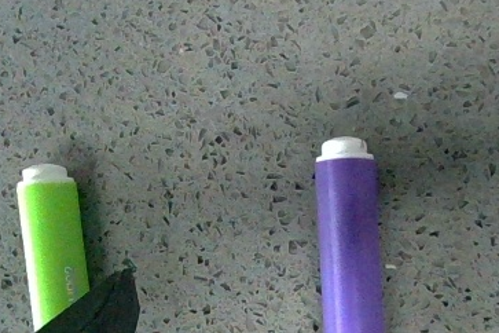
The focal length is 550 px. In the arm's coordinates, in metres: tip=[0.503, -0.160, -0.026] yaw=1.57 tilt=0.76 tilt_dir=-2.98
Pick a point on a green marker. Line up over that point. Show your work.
Green marker: at (46, 191)
Spot straight below the gripper: (355, 296)
Offset right in the picture ~ -0.084 m
Offset up in the picture ~ 0.027 m
Picture right, in the arm's axes = (cos(yaw), sin(yaw)) = (cos(1.57), sin(1.57)) = (0.001, 1.000)
Picture up, in the arm's axes = (-sin(yaw), cos(yaw)) = (-1.000, 0.001)
Move = offset right * picture right + offset up * picture up = -0.084 * (0.001, 1.000) + 0.027 * (-1.000, 0.001) = (-0.027, -0.084) m
Goal = tip + move = (0.503, -0.160) + (-0.027, -0.084) = (0.476, -0.244) m
Distance to move = sqrt((-0.027)**2 + (-0.084)**2) = 0.088 m
Lined up already (within 0.02 m)? 0.088 >= 0.02, so no
